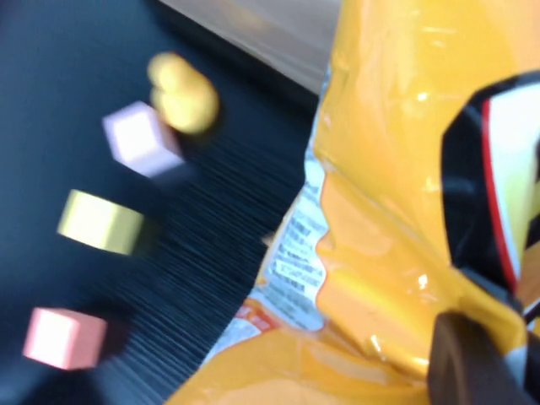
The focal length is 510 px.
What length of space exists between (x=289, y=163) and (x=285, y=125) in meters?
0.032

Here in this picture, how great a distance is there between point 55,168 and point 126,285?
12.8cm

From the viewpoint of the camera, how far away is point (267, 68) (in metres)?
0.422

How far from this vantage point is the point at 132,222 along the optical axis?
419 millimetres

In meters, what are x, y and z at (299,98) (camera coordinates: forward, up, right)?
(0.411, 0.093, 0.025)

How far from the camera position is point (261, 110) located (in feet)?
1.371

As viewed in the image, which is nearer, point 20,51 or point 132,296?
point 132,296

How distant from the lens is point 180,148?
429mm

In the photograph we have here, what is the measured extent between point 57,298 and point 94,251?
49mm

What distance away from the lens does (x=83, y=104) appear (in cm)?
45.9

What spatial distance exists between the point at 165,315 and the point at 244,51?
0.740 ft

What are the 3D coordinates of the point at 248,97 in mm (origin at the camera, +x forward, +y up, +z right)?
(422, 96, -16)

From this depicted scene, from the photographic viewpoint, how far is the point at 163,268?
41.3 cm

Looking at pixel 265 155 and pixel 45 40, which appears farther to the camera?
pixel 45 40

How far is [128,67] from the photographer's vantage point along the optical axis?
45.5 centimetres

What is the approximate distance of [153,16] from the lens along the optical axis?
1.503ft

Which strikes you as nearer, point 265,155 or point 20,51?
point 265,155

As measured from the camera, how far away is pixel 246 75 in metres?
0.426

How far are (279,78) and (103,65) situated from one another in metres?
0.164

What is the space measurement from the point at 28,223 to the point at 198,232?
158mm

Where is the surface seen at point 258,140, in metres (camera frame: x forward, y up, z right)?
(0.414, 0.060, -0.008)
